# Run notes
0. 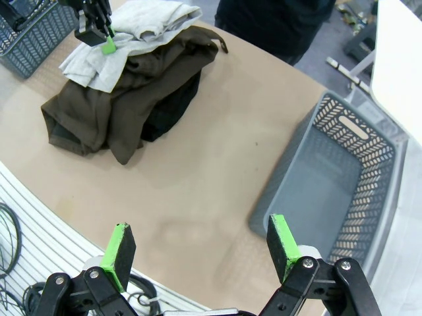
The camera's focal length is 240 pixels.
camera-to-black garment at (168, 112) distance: 42.3 centimeters
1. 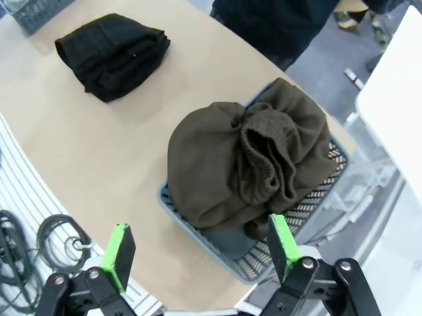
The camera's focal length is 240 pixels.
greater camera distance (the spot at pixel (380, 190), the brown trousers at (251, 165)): the spot at pixel (380, 190)
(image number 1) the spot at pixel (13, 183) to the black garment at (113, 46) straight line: 54.0 centimeters
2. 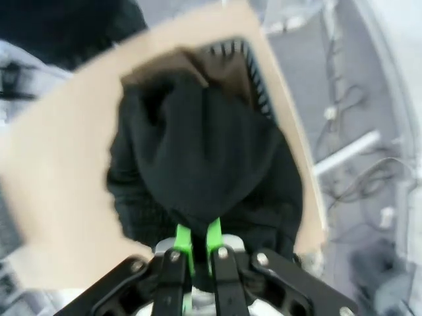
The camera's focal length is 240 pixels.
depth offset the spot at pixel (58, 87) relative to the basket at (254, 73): 17.5 centimeters
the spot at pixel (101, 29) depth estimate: 55.8 centimeters
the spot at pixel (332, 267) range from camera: 143.7 centimeters
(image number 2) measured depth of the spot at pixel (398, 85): 114.5 centimeters
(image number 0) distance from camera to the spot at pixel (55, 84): 48.5 centimeters
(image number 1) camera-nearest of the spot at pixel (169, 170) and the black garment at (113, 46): the spot at pixel (169, 170)
